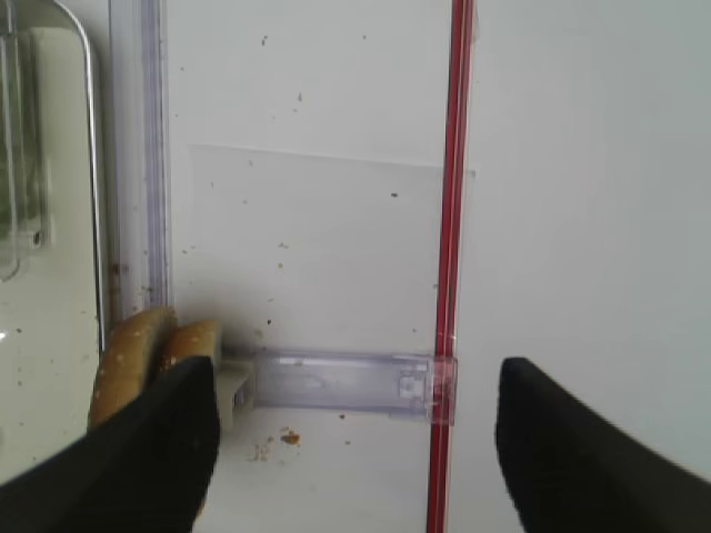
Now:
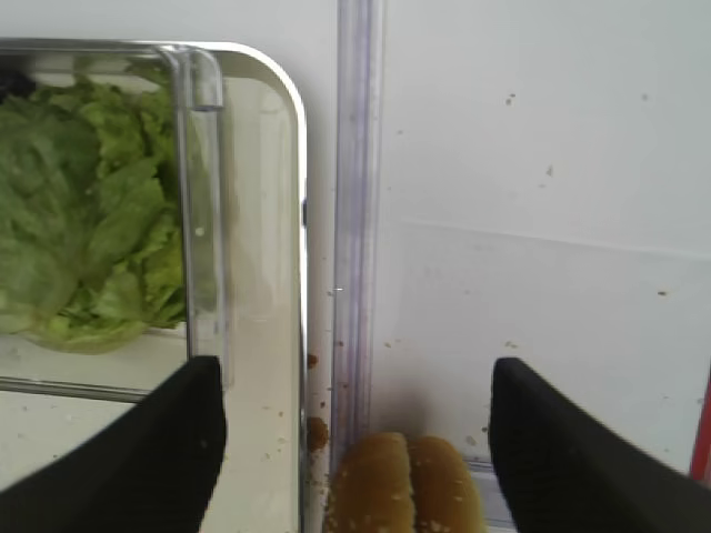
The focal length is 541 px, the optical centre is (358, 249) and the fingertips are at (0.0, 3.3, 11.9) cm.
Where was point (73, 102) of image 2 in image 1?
out of view
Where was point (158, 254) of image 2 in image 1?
out of view
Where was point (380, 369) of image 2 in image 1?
[179, 273]
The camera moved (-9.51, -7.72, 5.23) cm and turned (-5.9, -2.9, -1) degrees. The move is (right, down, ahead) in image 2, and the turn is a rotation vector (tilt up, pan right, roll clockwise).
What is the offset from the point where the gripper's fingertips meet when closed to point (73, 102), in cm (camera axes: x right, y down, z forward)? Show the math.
Match in image 1: out of view, so can't triangulate
Depth: about 22.7 cm
Right of the camera: about -11.8 cm
Down from the camera: about -6.1 cm
Offset = (right, down, depth) - fingertips = (-11.8, -6.1, 22.7) - (0.0, 3.3, 11.9) = (-11.8, -9.4, 10.8) cm
Is that point where the fingertips would close? no
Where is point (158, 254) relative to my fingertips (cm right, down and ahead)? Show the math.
Match in image 1: out of view, so can't triangulate
Depth: about 23.2 cm
Right of the camera = (x - centre x) * depth / focal length = (158 - 358) * 23.2 / 541 = -8.6 cm
Down from the camera = (y - centre y) * depth / focal length = (254 - 249) * 23.2 / 541 = 0.2 cm
Offset = (right, down, depth) - fingertips = (-8.6, 0.2, 23.2) - (0.0, 3.3, 11.9) = (-8.6, -3.1, 11.3) cm
Is that point where the fingertips would close? no
